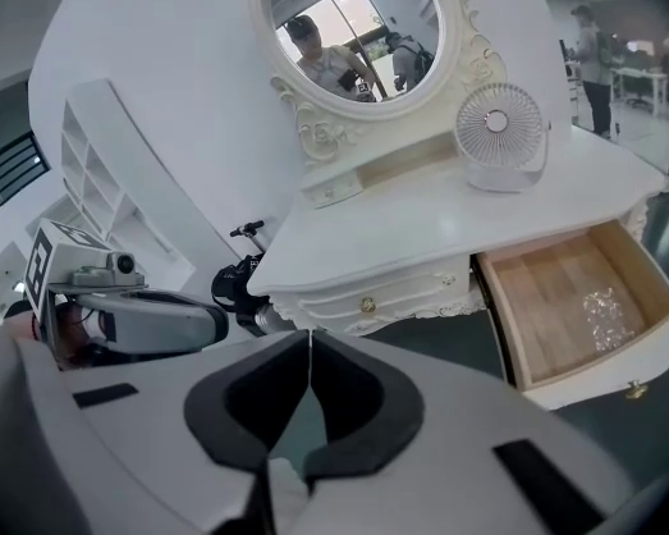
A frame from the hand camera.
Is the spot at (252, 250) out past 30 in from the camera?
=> yes
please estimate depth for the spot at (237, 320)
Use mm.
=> about 779 mm
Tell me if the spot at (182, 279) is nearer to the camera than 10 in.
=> no
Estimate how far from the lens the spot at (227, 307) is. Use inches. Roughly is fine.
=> about 31 in
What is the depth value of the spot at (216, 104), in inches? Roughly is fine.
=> about 19 in
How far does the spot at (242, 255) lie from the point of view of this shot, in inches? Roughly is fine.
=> about 42 in
